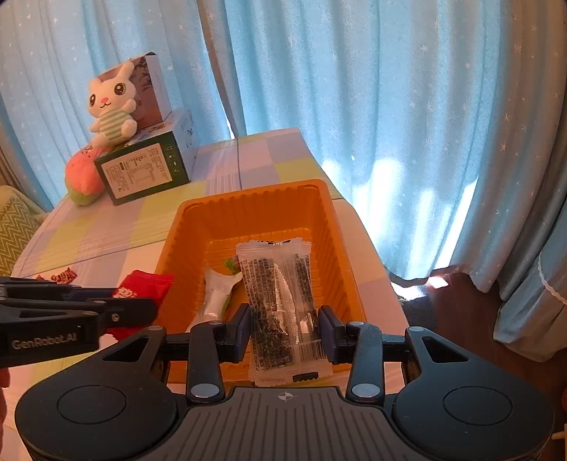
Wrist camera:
1. What's the distance to the spot at pixel (144, 110) from the camera position, in millimeters? Return JSON.
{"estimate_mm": 563}
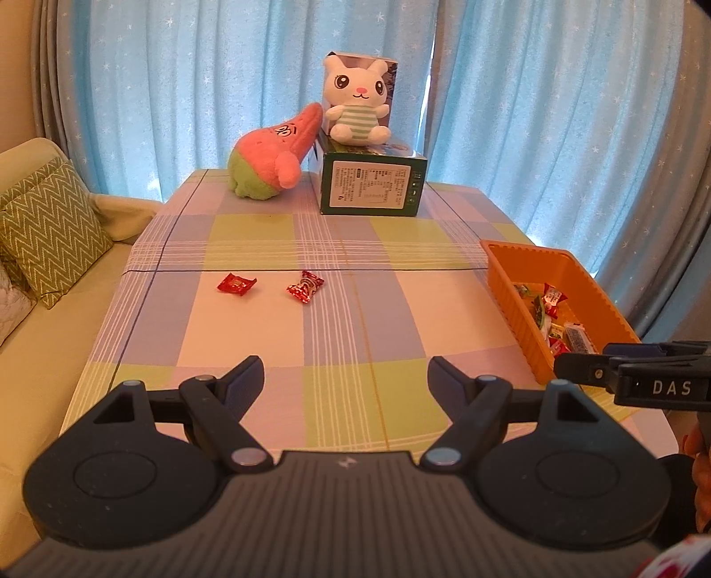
2. What's the distance to the spot at pixel (166, 158) from the camera position, in millimeters? Return JSON.
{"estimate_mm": 1009}
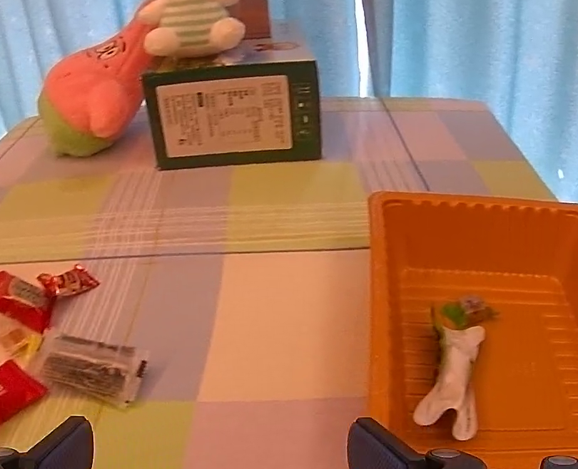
3. What's the distance to the spot at pixel (394, 116) from the camera position, in millimeters? Return JSON.
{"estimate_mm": 774}
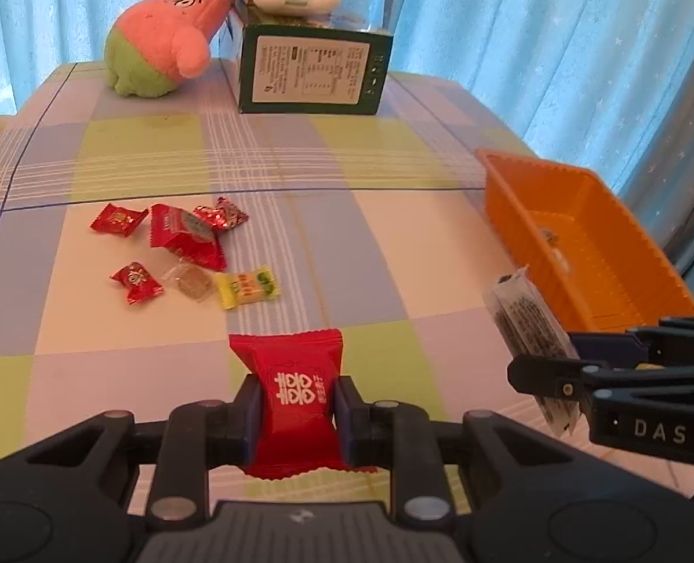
4. What's the distance to the spot at pixel (221, 16) from the camera position, in millimeters? Return JSON.
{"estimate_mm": 532}
